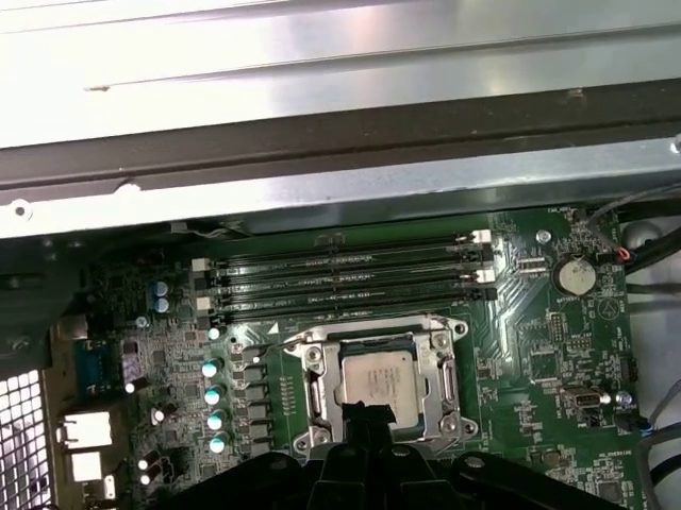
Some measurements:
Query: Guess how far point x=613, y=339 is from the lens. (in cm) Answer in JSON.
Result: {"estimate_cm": 23.4}
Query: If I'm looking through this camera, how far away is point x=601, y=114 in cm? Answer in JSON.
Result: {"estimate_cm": 8.5}
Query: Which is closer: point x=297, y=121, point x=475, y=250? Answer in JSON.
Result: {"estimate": "point x=297, y=121"}
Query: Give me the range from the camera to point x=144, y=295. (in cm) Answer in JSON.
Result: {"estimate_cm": 23.6}
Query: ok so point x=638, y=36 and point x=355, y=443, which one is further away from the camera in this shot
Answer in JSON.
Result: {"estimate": "point x=638, y=36"}
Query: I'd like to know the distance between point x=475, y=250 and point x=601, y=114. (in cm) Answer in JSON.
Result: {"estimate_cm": 14.3}
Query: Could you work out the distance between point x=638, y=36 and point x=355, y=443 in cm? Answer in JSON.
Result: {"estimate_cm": 29.7}
